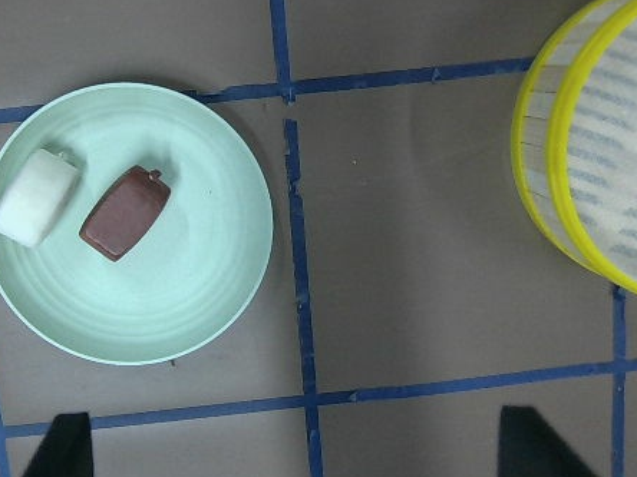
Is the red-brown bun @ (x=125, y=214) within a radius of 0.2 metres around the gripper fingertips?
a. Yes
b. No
b
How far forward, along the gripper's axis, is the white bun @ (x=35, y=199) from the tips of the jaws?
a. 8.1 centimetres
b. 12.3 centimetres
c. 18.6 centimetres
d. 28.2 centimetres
d
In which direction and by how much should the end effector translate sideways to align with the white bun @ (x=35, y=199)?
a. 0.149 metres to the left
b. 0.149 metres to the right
a
